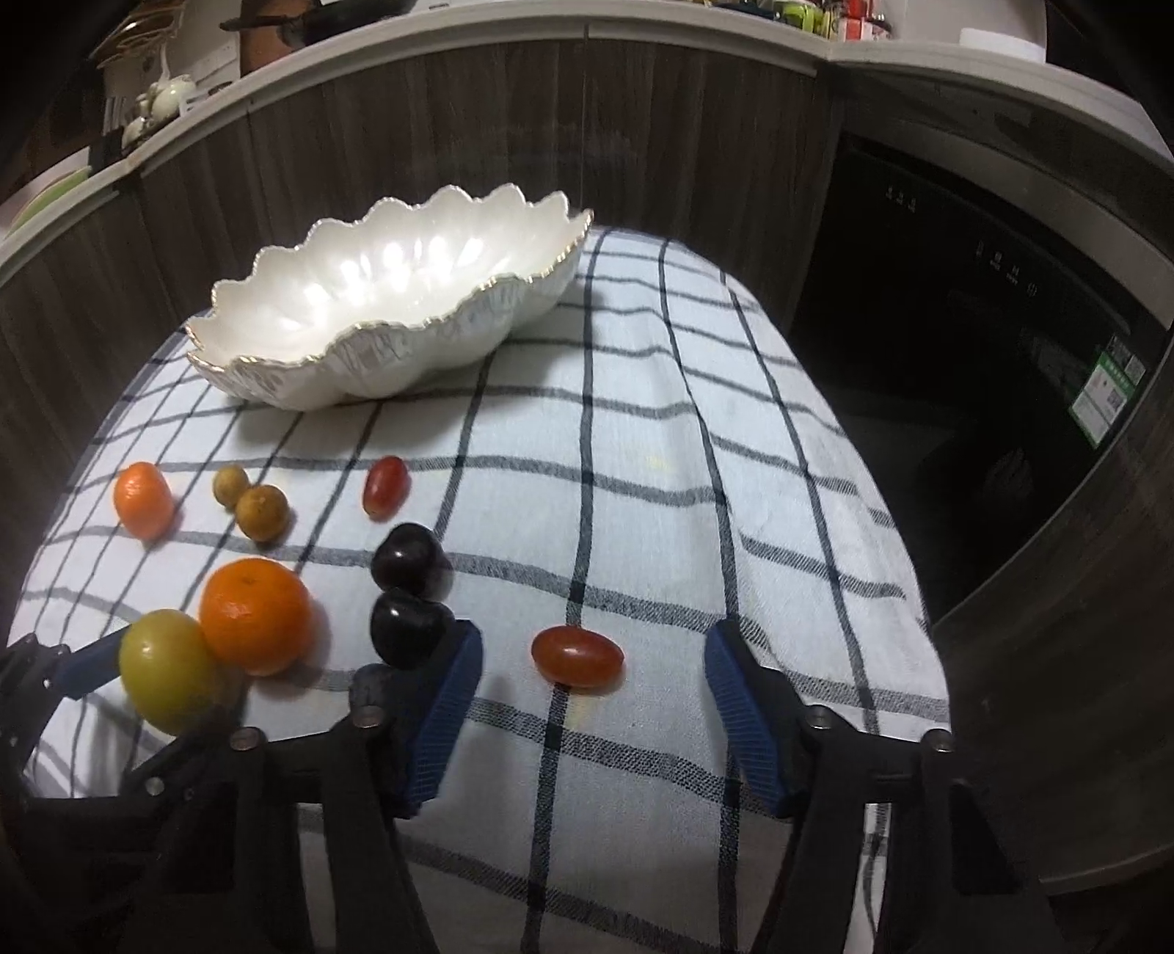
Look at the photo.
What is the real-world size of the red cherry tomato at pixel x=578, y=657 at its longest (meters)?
0.030 m or so.
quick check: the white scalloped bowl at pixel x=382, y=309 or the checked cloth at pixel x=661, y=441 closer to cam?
Going with the checked cloth.
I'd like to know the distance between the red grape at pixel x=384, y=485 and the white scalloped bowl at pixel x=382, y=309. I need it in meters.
0.197 m or so.
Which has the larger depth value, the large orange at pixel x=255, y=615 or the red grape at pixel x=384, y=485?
Looks like the red grape.
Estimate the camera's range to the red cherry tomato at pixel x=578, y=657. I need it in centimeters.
The camera is 13.2 cm from the red cherry tomato at pixel x=578, y=657.
